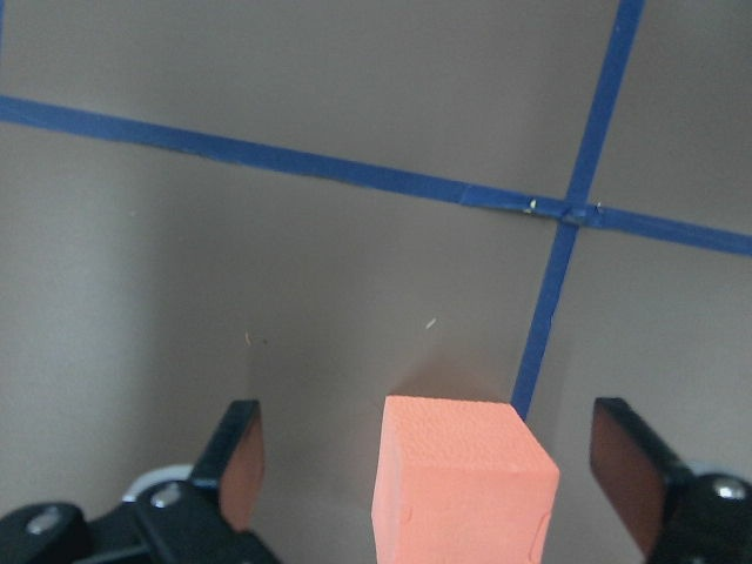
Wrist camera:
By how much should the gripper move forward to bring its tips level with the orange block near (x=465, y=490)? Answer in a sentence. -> Only counting the approach direction, the orange block near (x=465, y=490) is forward of the fingertip plane by 3 centimeters.
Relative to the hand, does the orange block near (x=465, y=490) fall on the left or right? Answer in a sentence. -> The lateral correction needed for the orange block near (x=465, y=490) is to the right.
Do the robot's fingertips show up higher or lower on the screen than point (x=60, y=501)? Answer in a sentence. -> The robot's fingertips are higher in the image.
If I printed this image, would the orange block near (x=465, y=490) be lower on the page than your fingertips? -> Yes.
